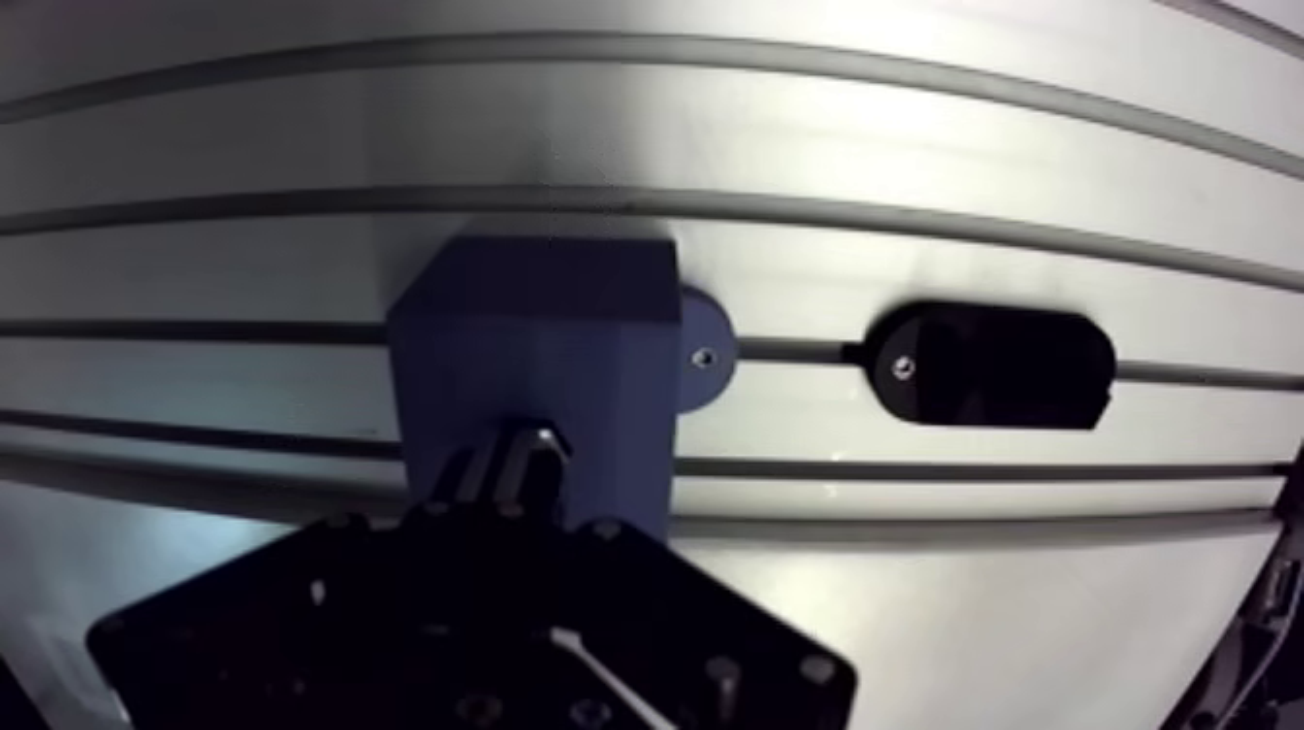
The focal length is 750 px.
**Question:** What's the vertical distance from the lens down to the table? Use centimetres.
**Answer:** around 23.4 centimeters

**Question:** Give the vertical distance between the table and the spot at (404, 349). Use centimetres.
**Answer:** around 6.9 centimeters

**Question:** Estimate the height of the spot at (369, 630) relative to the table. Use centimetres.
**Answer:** around 16.3 centimeters

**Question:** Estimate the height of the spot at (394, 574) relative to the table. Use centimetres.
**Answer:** around 14.9 centimeters

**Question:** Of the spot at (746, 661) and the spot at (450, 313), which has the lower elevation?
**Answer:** the spot at (450, 313)

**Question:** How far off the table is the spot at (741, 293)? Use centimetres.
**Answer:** around 0.0 centimeters

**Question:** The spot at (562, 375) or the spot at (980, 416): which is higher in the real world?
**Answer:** the spot at (562, 375)

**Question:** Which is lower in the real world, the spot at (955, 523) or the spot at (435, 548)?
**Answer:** the spot at (955, 523)

